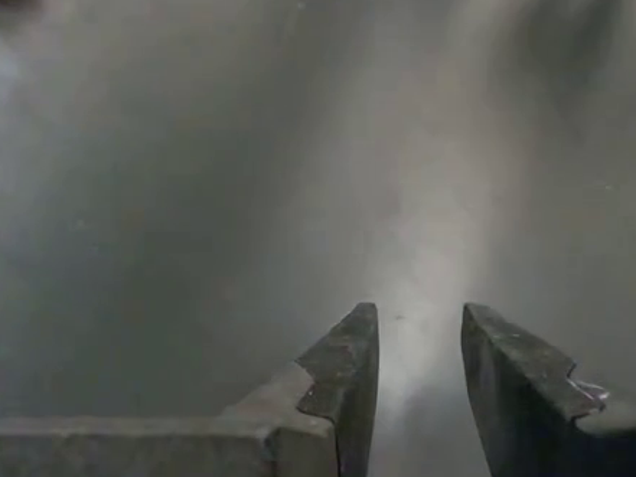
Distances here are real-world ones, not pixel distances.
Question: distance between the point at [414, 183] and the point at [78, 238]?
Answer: About 17.2 cm.

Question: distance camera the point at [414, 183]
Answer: About 25.0 cm.

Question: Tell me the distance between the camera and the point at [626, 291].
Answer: About 23.0 cm.

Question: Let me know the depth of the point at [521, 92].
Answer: About 26.6 cm.

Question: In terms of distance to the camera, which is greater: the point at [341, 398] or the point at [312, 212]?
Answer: The point at [312, 212].

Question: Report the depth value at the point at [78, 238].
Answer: About 24.5 cm.

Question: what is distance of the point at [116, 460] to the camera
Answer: About 3.8 cm.

